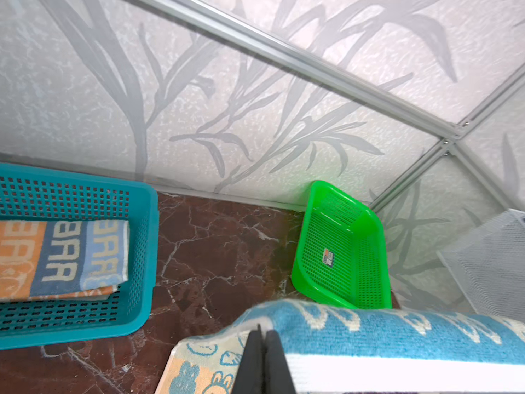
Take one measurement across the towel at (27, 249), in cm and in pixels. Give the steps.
Physical size ≈ 12.6 cm
Edge pixels: (27, 221), (27, 299)
Size in the image = 299 - 221 = 78 px
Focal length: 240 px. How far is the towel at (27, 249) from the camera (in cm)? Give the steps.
Distance = focal length · physical size / size in the image = 240 · 12.6 / 78 = 38.8 cm
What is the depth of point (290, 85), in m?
0.52
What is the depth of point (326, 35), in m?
0.46
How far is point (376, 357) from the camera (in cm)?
11.5
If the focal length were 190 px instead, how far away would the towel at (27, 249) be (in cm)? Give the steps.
Distance = focal length · physical size / size in the image = 190 · 12.6 / 78 = 30.7 cm
